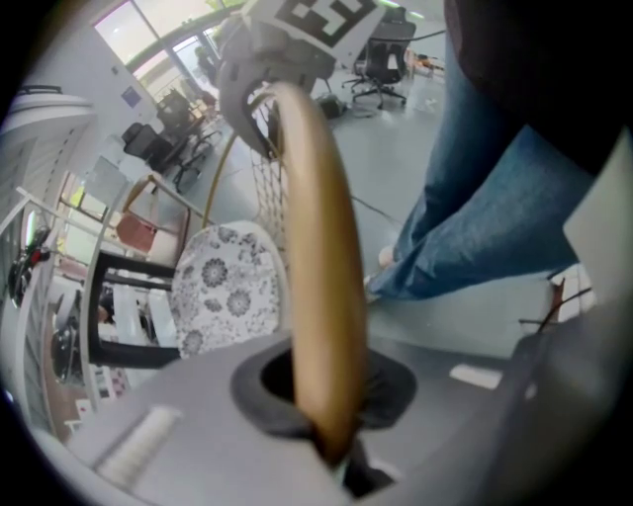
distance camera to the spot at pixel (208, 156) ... 69 in.
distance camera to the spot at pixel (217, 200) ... 54 in.
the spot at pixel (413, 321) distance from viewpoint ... 29 in.
